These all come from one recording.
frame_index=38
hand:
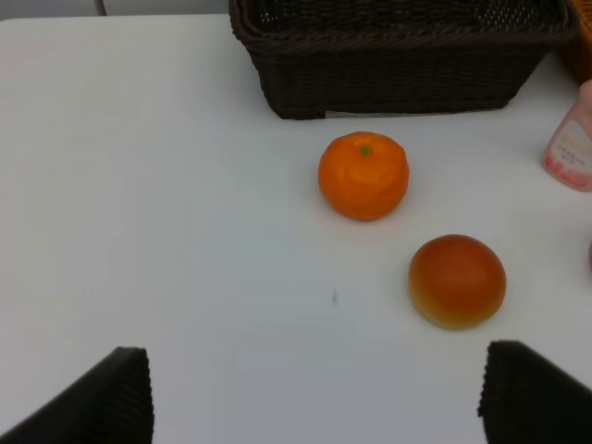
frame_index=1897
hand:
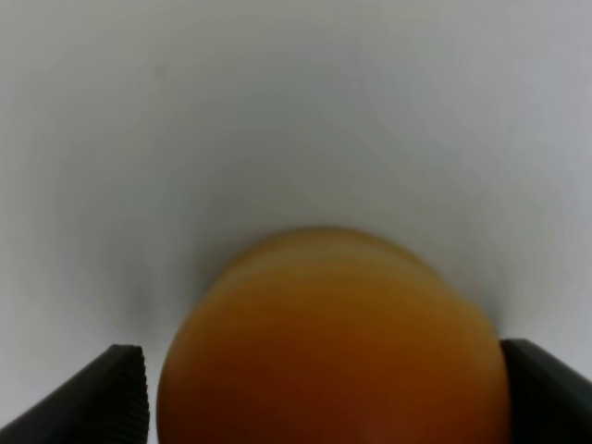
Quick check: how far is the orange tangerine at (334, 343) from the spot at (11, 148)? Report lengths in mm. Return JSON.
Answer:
{"estimate_mm": 83}
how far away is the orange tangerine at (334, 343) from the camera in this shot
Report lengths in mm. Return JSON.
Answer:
{"estimate_mm": 93}
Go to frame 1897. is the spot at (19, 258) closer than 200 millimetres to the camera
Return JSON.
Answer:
{"estimate": true}
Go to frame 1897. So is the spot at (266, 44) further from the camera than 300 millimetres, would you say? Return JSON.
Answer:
{"estimate": false}
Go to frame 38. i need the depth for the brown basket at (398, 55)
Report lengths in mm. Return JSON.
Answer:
{"estimate_mm": 443}
